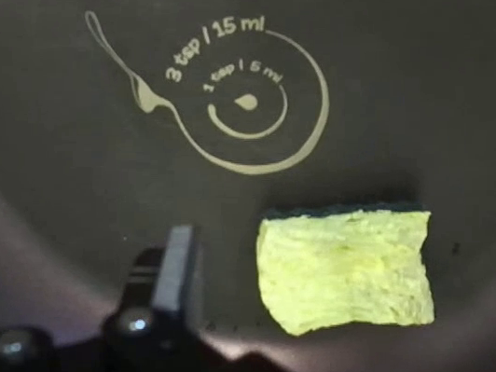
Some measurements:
1. Would you mind estimating how wide the yellow-green sponge is? A rough figure will do.
0.06 meters
2. I want to know how far the black pan is from the camera. A rough figure will do.
0.24 meters
3. Quick one: depth of the yellow-green sponge? A rough figure will do.
0.25 meters
